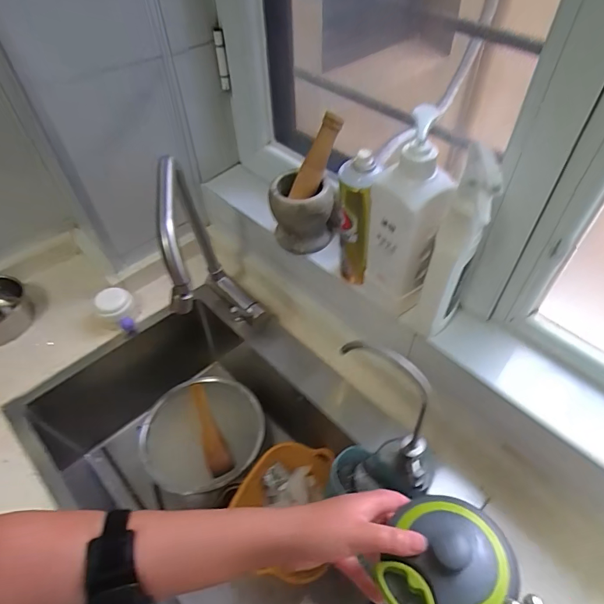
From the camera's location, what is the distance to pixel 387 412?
0.679m

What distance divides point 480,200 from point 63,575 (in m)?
0.492

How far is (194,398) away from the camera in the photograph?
2.829 ft

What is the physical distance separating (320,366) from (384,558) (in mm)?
473

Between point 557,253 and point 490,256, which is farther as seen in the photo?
point 490,256

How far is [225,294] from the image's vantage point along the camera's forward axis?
796 millimetres

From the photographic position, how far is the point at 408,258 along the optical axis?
1.802ft

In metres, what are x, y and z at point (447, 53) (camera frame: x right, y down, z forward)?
(0.493, -0.833, 1.421)

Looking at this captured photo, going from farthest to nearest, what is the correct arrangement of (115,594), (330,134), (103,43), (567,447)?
(103,43), (330,134), (567,447), (115,594)

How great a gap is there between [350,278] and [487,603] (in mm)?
450

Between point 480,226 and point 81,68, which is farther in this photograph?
point 81,68

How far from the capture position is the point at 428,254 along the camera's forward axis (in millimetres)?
554

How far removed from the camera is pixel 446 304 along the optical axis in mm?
559

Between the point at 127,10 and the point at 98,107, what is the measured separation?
1.055 ft

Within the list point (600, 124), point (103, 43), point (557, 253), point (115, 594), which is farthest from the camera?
point (103, 43)

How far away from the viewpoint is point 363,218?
1.858 ft

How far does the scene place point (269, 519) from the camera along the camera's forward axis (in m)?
0.373

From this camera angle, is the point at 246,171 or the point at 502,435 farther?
the point at 246,171

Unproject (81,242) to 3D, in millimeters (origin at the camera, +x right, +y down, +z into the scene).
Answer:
(-489, -131, 963)

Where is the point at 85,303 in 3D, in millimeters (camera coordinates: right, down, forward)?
(-411, 4, 822)

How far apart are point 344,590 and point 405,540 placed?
419mm

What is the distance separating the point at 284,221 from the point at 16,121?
465 mm

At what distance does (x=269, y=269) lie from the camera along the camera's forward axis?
2.708ft
